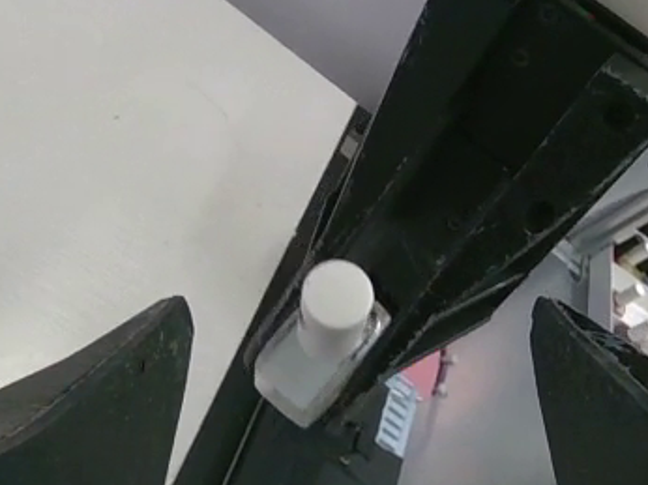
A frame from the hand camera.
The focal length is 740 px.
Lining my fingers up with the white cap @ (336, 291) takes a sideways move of 0.5 cm to the left.
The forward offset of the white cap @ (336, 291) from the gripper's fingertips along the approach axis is 1.1 cm.
